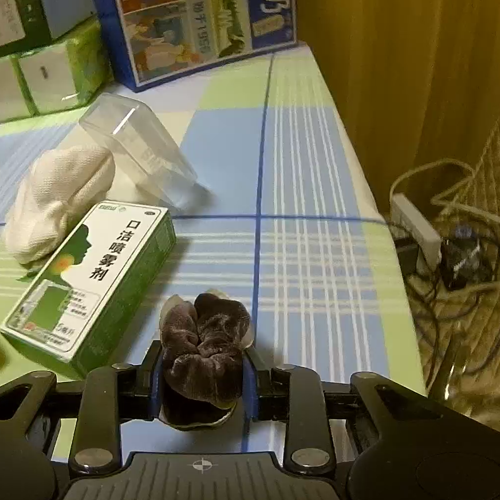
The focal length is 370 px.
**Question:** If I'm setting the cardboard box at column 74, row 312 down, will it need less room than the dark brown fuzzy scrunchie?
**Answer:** No.

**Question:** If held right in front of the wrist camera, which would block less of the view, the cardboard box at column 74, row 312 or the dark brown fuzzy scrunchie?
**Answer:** The dark brown fuzzy scrunchie.

